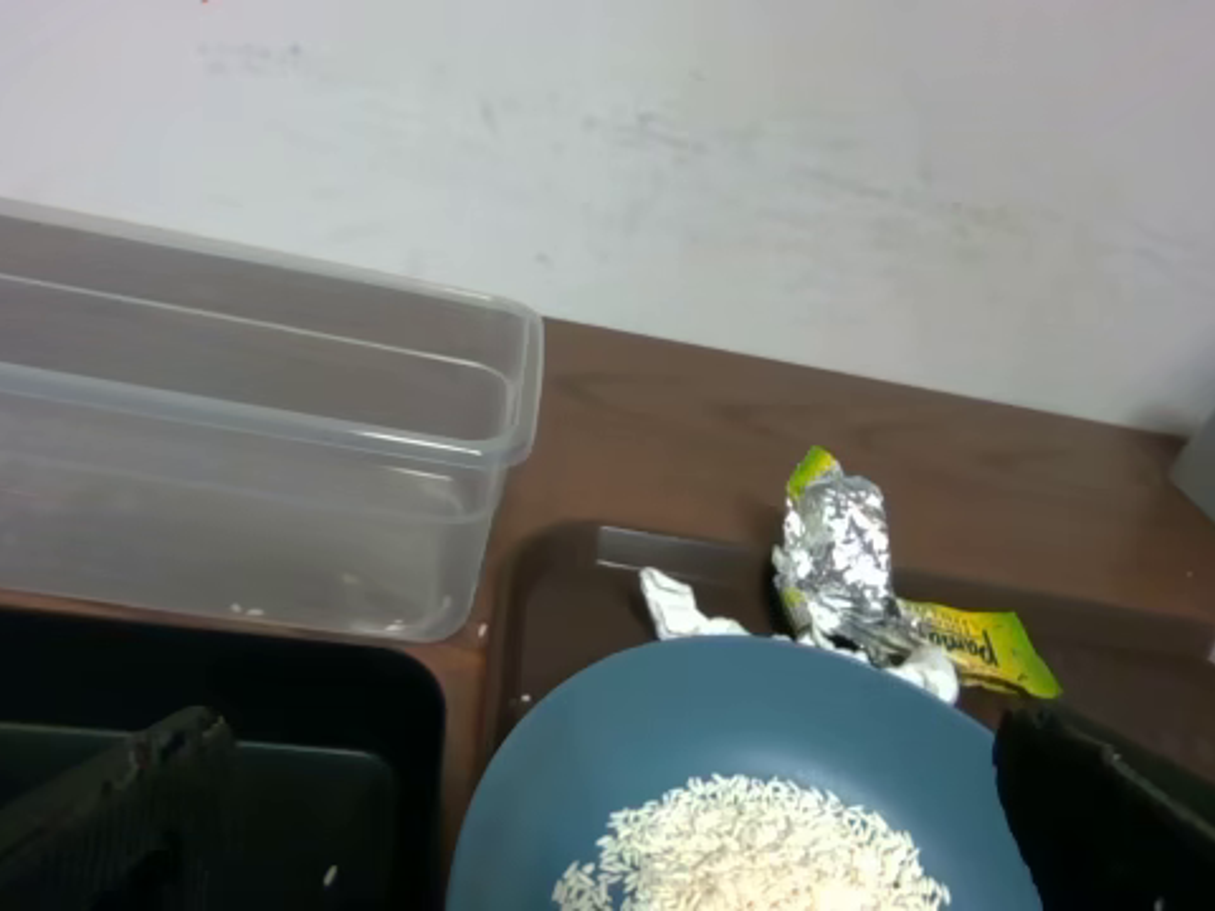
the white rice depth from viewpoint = 27 cm
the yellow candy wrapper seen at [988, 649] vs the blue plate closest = The blue plate
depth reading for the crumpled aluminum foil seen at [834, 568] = 36 cm
